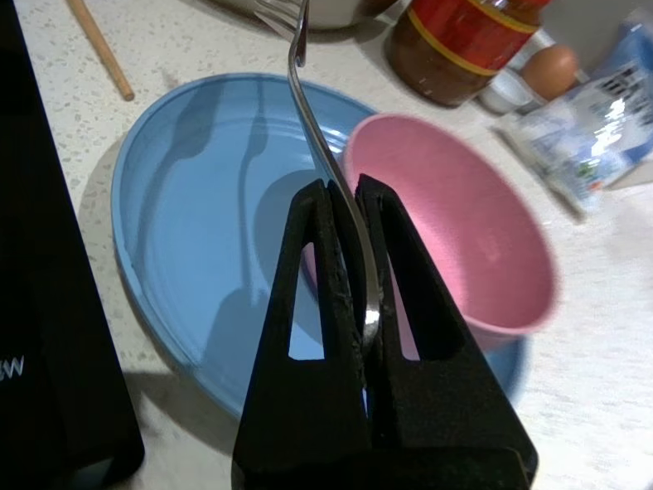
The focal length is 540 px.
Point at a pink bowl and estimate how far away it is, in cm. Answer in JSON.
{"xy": [471, 217], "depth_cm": 27.8}
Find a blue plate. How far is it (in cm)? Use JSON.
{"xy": [213, 163], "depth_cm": 25.5}
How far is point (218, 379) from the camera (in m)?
0.184
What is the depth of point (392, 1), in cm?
39.0
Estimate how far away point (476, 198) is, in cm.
27.7
